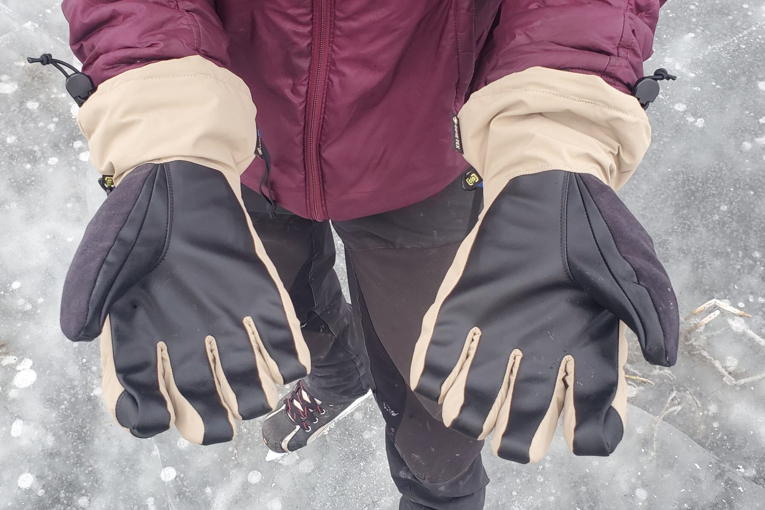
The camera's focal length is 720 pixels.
I want to know how far the tan glove cuff at pixel 552,128 is from the camera.
=> Around 50.6 cm
I want to know how far the glove finger at pixel 621,267 is from the camera.
=> Around 48.1 cm
I want to know how far the black cord lock toggle at pixel 73,79 is from the camera.
=> Around 51.4 cm
I want to know how far the black glove at pixel 546,317 is from the camera.
=> Around 49.7 cm
I want to know how far the spot at pixel 545,330 is from the camera.
=> Around 49.7 cm
I want to know how far the spot at pixel 504,152 is from the camera.
=> Around 52.2 cm
The spot at pixel 309,136 — depth?
=> Around 58.9 cm
